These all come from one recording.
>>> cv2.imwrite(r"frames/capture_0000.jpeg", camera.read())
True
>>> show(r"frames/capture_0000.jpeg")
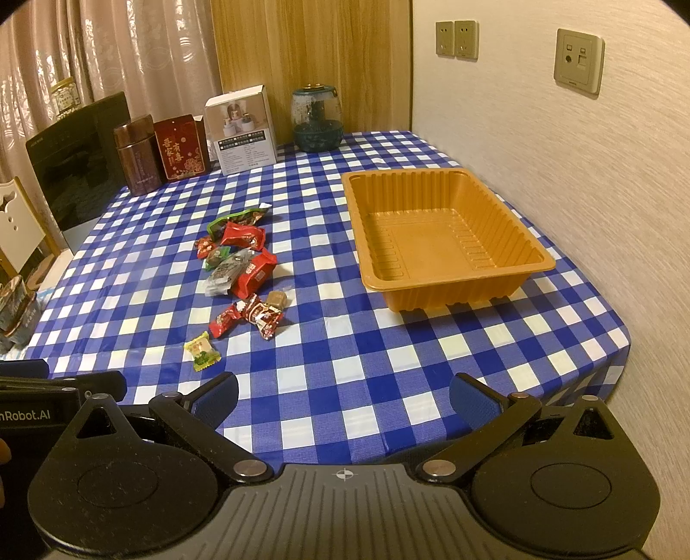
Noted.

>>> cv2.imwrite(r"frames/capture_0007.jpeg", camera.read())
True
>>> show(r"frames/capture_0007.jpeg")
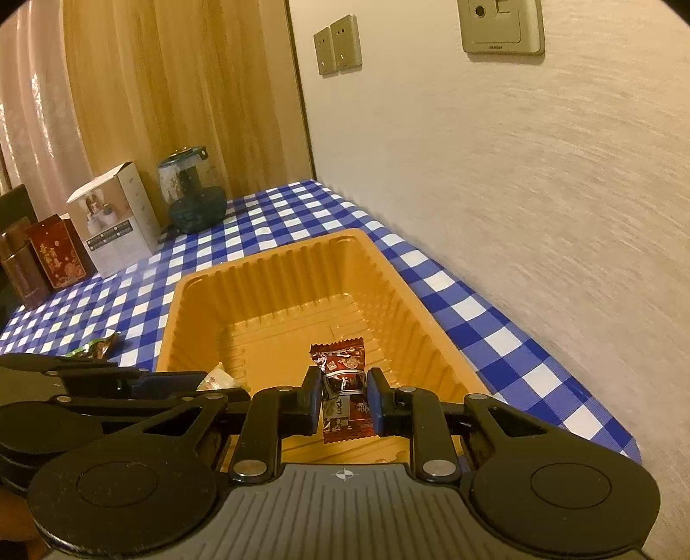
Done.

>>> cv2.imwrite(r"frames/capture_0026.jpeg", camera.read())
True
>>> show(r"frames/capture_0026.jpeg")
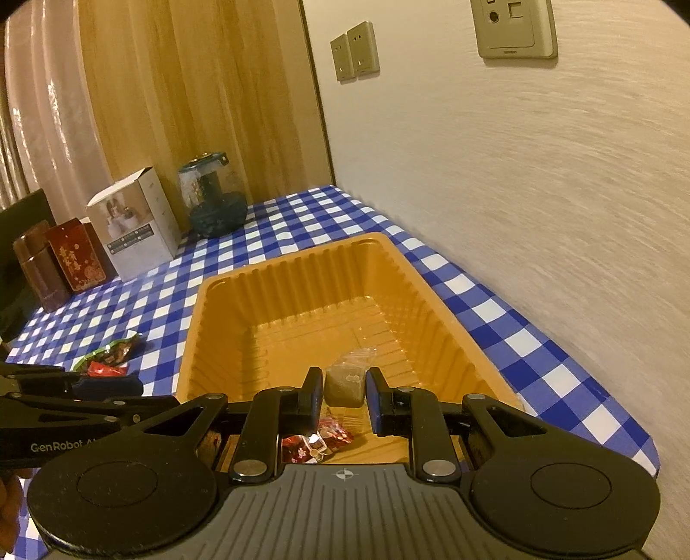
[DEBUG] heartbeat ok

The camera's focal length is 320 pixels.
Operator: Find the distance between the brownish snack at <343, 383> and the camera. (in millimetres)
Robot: Depth: 134 millimeters.
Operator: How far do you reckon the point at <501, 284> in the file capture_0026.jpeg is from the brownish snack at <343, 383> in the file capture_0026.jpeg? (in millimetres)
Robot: My estimate is 255 millimeters.
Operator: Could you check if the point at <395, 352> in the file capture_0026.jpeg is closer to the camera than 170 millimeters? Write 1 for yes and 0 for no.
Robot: 0
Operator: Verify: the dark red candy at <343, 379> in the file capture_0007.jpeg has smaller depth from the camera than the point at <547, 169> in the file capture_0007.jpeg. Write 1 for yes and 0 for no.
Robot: 1
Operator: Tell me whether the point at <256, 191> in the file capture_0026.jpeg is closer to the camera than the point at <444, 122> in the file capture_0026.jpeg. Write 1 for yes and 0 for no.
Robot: 0
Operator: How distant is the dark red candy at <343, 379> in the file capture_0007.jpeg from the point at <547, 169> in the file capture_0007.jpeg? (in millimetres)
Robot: The distance is about 211 millimeters.
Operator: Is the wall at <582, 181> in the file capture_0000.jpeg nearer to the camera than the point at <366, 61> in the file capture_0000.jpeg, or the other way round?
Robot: The wall at <582, 181> in the file capture_0000.jpeg, it seems.
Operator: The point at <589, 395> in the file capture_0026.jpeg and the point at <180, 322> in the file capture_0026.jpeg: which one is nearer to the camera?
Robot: The point at <589, 395> in the file capture_0026.jpeg.
